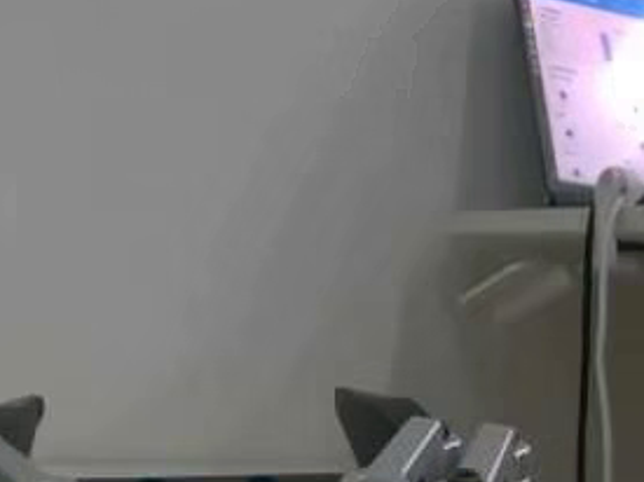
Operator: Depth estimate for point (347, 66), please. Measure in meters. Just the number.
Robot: 0.675
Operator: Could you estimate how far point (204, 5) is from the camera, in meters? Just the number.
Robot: 0.619
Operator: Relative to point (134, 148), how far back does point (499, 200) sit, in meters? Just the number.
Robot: 0.150
